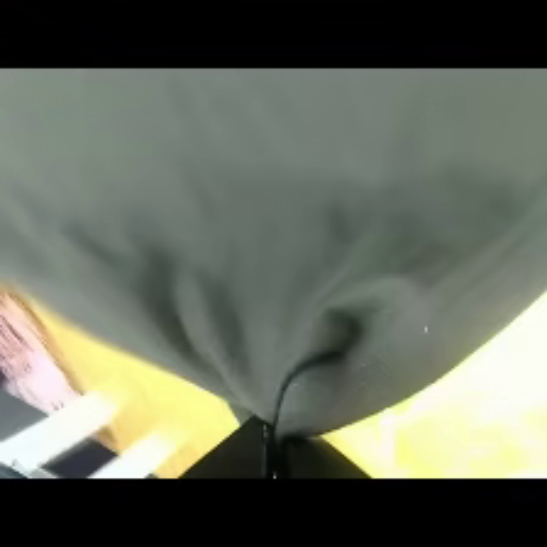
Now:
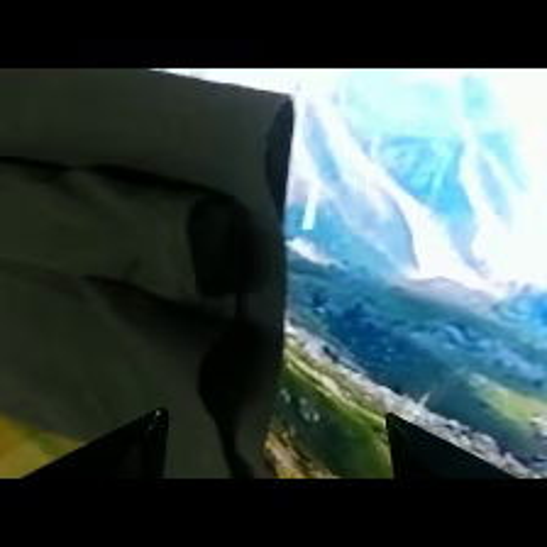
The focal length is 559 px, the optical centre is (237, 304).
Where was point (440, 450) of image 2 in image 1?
on the gripper
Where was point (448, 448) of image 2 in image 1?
on the gripper
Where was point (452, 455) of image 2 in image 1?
on the gripper
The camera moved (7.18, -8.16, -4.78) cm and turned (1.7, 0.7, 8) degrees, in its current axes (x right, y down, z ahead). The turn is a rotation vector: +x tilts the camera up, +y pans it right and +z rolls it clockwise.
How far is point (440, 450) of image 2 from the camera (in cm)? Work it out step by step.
Same point in image 1: it moves with the camera, so can't triangulate
Estimated depth ≈ 13.0 cm
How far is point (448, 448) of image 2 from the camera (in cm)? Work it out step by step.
Same point in image 1: it moves with the camera, so can't triangulate
Estimated depth ≈ 13.3 cm
